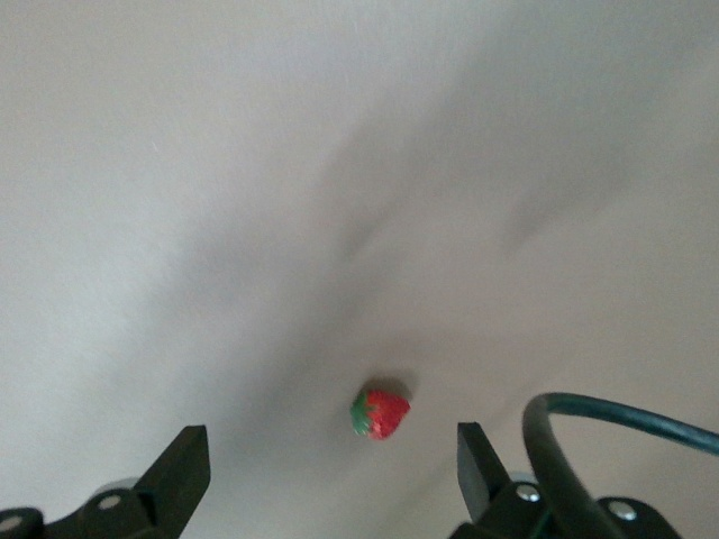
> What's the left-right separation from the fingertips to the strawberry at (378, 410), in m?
right by 0.022 m
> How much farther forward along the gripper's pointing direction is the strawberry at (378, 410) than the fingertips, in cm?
10.8 cm
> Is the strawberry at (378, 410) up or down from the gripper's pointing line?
down
